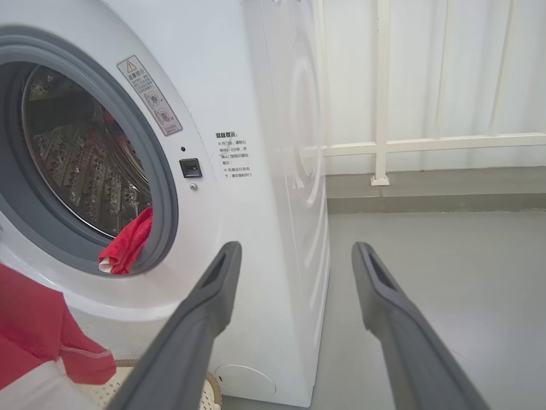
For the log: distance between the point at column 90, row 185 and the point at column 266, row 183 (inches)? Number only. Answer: 23.0
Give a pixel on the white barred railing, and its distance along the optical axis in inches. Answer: column 435, row 139, 43.5 in
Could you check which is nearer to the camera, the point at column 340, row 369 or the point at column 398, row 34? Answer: point at column 340, row 369
